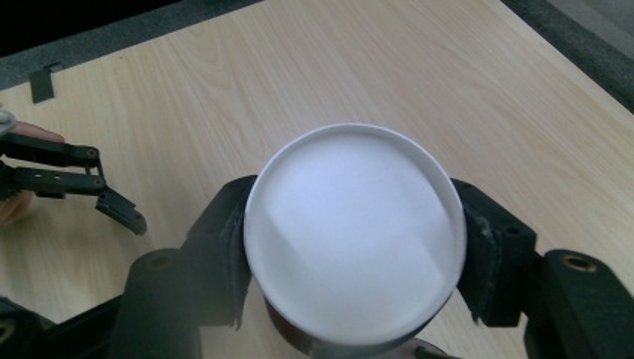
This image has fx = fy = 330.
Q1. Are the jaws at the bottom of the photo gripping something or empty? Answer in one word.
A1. Gripping

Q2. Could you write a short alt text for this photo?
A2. A dark gripper holds a round, white-topped object above a light wood-grain surface.

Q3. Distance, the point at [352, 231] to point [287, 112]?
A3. Around 10.3 inches

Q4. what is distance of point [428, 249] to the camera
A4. Around 3.1 inches

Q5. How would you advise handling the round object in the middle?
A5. Hold it evenly from both sides and keep it level, without squeezing too hard.

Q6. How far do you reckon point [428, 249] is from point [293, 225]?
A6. Around 1.3 inches

